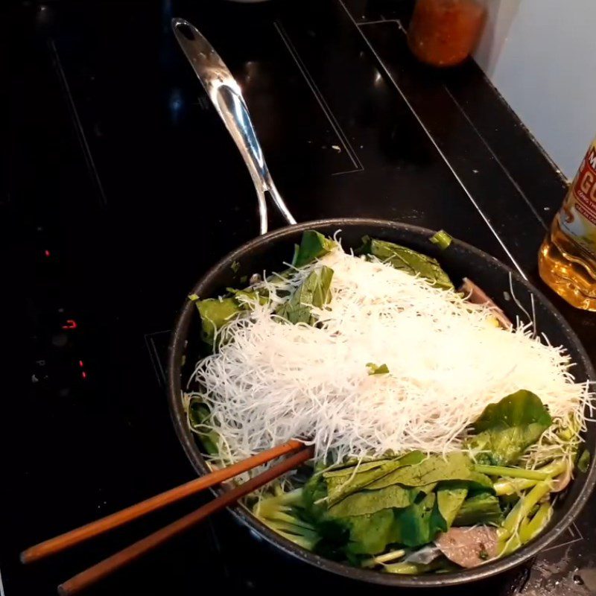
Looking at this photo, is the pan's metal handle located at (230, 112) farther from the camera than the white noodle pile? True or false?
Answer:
true
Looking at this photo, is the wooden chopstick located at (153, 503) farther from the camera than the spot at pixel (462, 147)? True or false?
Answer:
false
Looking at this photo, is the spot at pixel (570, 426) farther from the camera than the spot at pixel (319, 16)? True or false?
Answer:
false
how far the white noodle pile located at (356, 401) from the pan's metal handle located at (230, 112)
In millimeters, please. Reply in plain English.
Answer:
I'd say 311 mm.
